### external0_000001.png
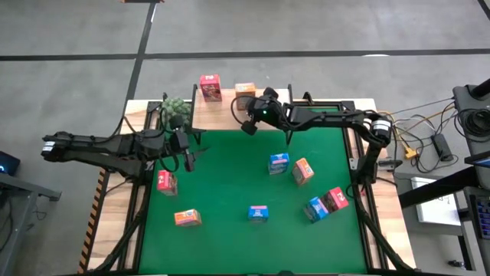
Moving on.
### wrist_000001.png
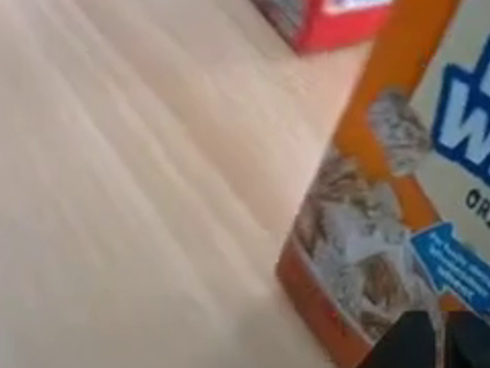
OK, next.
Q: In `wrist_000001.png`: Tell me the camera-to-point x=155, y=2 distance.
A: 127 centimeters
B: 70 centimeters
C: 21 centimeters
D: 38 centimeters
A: C
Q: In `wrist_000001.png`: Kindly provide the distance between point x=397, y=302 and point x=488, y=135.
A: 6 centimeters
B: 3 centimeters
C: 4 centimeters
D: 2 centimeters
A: C
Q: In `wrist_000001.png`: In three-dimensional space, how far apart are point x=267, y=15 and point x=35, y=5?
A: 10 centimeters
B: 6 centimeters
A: B
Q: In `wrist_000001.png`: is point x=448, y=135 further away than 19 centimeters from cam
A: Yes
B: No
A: B
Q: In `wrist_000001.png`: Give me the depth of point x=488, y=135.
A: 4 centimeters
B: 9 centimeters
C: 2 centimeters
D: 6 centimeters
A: B
